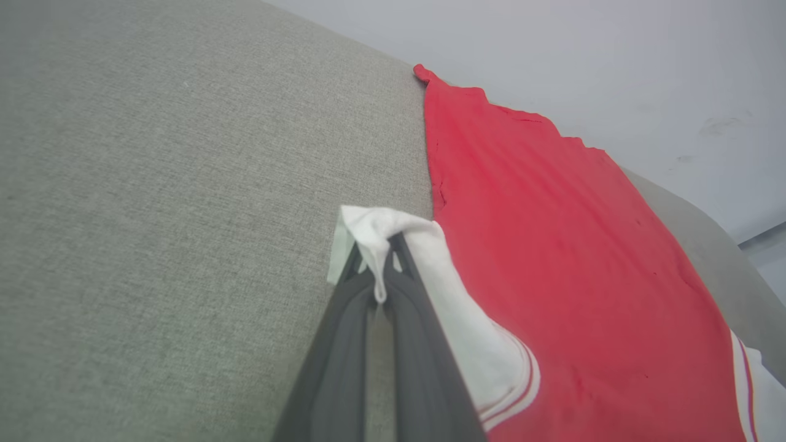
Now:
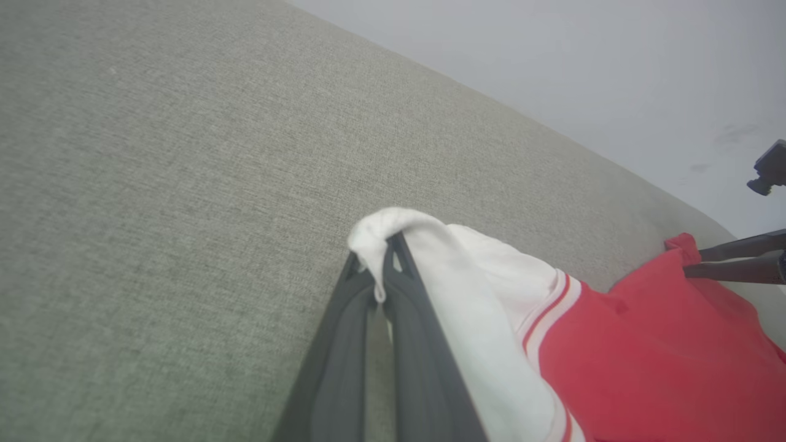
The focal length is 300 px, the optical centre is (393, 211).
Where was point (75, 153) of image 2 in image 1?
[174, 145]
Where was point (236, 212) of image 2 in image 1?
[289, 187]
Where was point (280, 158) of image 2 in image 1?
[315, 149]
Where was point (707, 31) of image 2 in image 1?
[684, 31]
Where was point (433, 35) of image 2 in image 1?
[432, 41]
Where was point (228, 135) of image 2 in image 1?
[276, 133]
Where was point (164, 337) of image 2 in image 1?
[251, 265]
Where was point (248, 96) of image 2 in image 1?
[286, 103]
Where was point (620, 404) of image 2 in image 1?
[575, 332]
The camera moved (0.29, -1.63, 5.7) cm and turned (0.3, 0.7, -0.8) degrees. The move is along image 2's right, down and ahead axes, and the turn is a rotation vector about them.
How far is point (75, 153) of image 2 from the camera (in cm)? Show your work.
In image 1: (174, 145)
Lens distortion: too large to triangulate
Estimated depth ≈ 12.7 cm
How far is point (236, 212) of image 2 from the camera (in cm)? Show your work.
In image 1: (289, 187)
Lens distortion: small
With the camera's turn undone = (289, 187) rotated by (-0.3, -0.7, 0.8) degrees = (285, 187)
Disparity in x = 285 - 236 = 49 px
Pixels from centre = 285 - 393 = -108 px
Depth = (focal length × move right - pixels from centre × move ahead) / disparity = (300 × 0.29 - (-108) × 5.7) / 49 = (87 - (-615.6)) / 49 = 702.6 / 49 = 14.3 cm
